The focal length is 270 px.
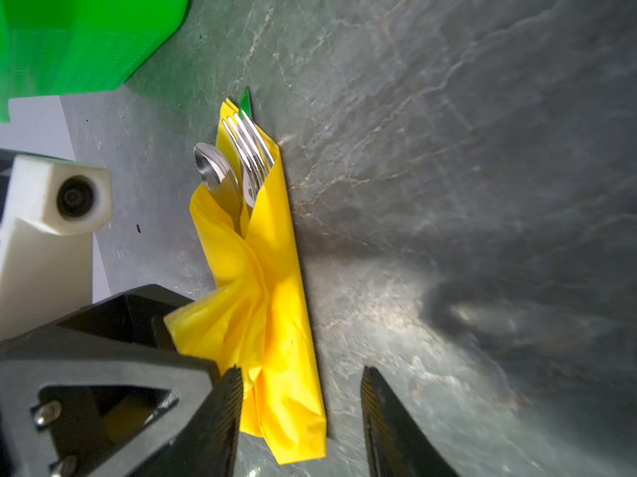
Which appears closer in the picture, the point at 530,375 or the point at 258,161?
the point at 530,375

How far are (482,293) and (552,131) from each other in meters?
0.049

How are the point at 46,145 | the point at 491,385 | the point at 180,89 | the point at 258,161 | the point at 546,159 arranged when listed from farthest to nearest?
the point at 46,145 > the point at 180,89 > the point at 258,161 > the point at 491,385 > the point at 546,159

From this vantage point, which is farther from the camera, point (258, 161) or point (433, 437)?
point (258, 161)

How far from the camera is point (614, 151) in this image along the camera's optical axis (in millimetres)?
70

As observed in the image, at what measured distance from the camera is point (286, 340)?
0.488 feet

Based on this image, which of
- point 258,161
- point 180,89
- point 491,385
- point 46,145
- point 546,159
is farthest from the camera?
point 46,145

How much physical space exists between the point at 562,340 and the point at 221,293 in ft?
0.405

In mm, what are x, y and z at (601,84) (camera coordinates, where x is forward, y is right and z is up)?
(68, 68, 35)

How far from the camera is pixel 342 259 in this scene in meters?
0.130

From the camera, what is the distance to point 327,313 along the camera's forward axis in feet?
0.473

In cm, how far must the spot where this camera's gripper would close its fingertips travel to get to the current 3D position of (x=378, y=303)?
4.8

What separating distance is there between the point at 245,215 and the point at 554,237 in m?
0.139

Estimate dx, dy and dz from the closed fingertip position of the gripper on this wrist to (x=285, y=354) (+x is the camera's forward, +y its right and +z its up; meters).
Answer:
(0.055, -0.012, -0.013)

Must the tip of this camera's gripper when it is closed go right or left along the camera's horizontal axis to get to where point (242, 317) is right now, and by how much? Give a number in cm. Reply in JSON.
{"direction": "left", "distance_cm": 2.9}

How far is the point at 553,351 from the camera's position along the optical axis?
0.087 meters

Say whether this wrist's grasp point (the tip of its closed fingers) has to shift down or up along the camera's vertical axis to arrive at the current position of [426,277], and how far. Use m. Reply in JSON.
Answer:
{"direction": "up", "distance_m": 0.033}

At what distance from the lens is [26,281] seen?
99mm

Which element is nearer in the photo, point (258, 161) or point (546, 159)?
point (546, 159)

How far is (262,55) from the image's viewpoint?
0.436 ft

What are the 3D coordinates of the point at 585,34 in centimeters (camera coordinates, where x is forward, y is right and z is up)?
(6.8, 6.4, 4.7)

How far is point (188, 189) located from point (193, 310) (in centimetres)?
13.1

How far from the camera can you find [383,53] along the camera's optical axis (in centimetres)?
9.7

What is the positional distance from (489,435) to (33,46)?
0.276 metres

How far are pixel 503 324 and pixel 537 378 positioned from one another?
0.057ft

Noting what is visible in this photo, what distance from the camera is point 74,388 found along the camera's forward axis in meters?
0.103

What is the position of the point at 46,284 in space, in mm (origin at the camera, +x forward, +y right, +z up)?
(106, -115, -18)
